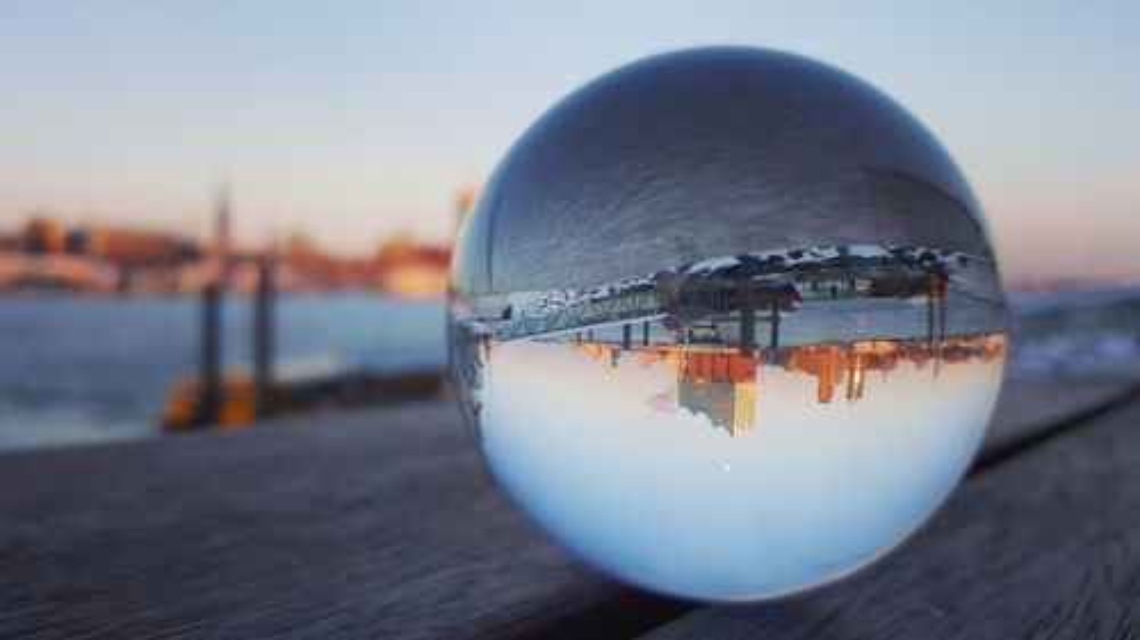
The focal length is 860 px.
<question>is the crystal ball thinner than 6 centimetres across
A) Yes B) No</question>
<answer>B</answer>
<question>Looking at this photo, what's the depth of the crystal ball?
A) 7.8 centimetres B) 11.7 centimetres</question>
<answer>B</answer>
